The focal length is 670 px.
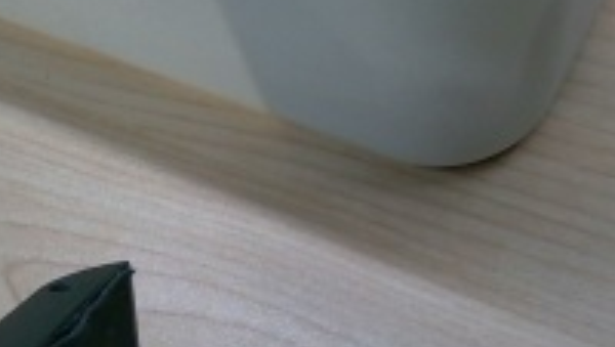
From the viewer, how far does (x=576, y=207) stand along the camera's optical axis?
13.2cm

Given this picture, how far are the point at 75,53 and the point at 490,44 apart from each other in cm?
12.4

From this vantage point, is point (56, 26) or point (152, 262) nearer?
point (152, 262)

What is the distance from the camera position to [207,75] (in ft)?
0.506

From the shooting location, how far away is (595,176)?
135 mm

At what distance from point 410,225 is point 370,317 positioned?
2.2 cm

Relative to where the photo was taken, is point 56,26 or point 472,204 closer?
point 472,204

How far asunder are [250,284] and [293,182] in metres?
0.026

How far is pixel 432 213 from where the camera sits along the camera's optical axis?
5.47 inches

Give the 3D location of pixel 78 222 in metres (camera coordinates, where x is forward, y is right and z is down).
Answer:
(0.157, -0.052, 0.012)

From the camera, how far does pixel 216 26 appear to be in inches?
5.34

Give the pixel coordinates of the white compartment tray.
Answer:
[382,23]

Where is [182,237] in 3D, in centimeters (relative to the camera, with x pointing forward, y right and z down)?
(14.8, -2.7, 1.4)

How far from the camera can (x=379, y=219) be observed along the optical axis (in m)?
0.141

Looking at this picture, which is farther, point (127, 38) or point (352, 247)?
point (127, 38)

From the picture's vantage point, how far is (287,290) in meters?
0.136

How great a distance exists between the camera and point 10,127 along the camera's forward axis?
0.588 feet

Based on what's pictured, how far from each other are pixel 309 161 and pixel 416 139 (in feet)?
0.099
